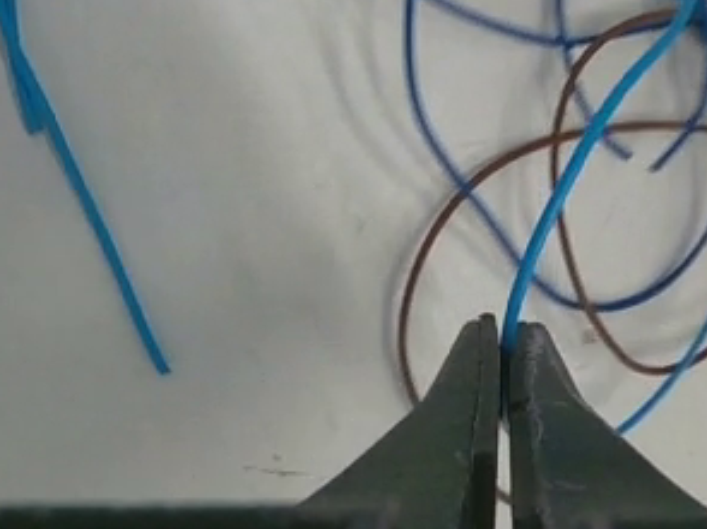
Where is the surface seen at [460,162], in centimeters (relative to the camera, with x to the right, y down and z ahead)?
(2.2, -2.1, 18.9)

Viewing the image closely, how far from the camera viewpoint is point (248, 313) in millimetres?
181

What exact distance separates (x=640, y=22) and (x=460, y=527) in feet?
0.511

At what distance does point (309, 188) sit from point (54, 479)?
0.068 m

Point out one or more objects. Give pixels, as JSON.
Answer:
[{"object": "light blue cable", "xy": [595, 128]}]

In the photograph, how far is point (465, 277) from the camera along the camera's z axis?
0.630 feet

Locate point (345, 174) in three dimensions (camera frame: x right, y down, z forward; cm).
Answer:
(-0.1, -1.7, 18.3)

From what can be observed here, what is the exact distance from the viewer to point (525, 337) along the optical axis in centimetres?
13.5

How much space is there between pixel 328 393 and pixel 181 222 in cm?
4.3

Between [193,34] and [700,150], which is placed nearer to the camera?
[193,34]

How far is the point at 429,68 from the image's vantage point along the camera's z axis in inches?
7.32

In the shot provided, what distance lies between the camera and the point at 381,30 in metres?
0.182

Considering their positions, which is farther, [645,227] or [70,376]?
[645,227]

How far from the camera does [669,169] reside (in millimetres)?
203

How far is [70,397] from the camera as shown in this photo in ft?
0.571

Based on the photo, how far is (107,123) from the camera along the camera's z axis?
17.1 cm
